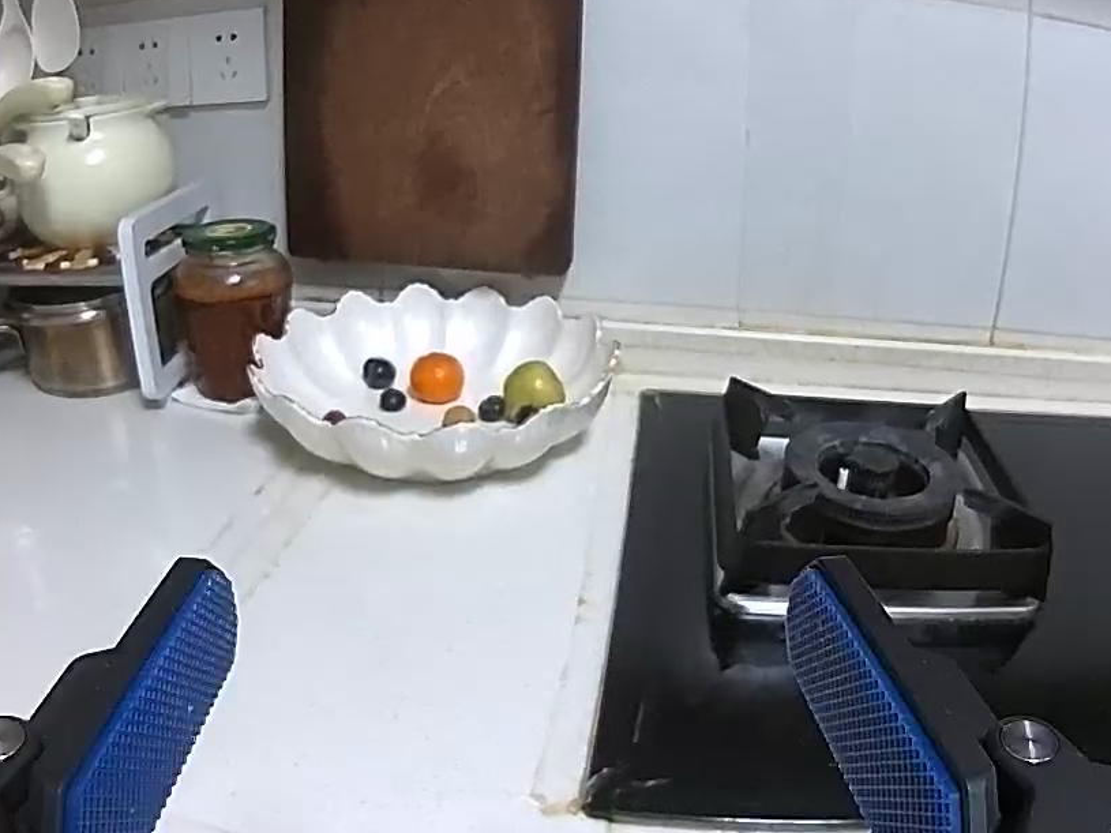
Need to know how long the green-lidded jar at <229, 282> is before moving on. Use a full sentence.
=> The overall length of the green-lidded jar at <229, 282> works out to 15.5 centimetres.
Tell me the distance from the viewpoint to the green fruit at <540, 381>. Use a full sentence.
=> Measured from the camera, the green fruit at <540, 381> is 63.4 centimetres away.
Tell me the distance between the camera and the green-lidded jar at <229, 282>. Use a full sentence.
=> The green-lidded jar at <229, 282> sits 66.0 centimetres from the camera.
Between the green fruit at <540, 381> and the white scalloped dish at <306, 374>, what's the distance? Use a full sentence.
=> A string stretched from the green fruit at <540, 381> to the white scalloped dish at <306, 374> would measure 19.7 centimetres.
